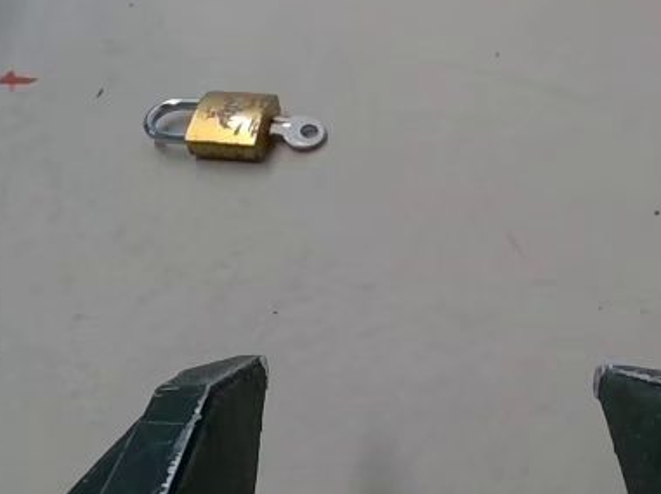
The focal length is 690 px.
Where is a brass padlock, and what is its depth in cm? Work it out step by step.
Pixel: (235, 125)
Edges: (144, 126), (323, 126)
Apparent span = 323 − 144 = 179 px
Real span ≈ 5.8 cm
Distance from the camera = focal length × real span ÷ apparent span = 690 × 5.8 ÷ 179 = 22.4 cm
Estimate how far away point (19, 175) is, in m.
0.216
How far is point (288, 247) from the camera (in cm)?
19.2
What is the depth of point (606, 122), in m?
0.211
